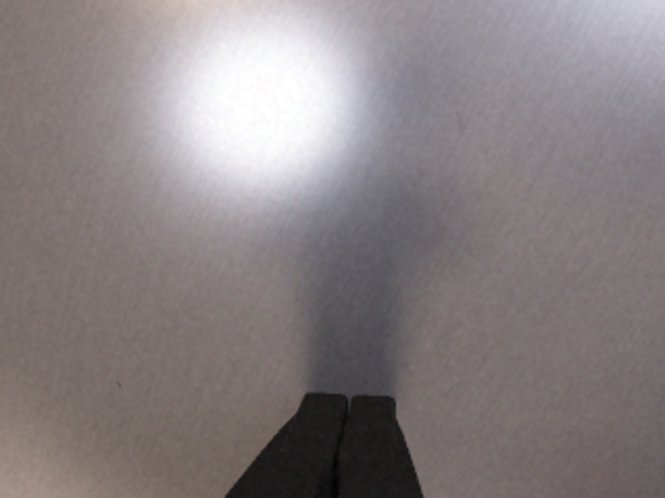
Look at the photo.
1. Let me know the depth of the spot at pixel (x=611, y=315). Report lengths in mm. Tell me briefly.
From the lens, the spot at pixel (x=611, y=315) is about 122 millimeters away.
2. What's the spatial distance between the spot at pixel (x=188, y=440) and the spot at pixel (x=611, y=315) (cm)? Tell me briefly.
The distance from the spot at pixel (x=188, y=440) to the spot at pixel (x=611, y=315) is 11 centimeters.
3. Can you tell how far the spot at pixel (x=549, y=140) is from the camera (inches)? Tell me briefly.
The range from the camera to the spot at pixel (x=549, y=140) is 4 inches.
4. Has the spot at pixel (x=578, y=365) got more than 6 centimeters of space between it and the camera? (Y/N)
Y
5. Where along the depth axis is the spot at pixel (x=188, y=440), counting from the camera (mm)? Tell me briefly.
The spot at pixel (x=188, y=440) is at a depth of 141 millimeters.
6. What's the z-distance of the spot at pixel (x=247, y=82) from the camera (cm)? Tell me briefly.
From where the picture was taken, the spot at pixel (x=247, y=82) is about 12 centimeters away.
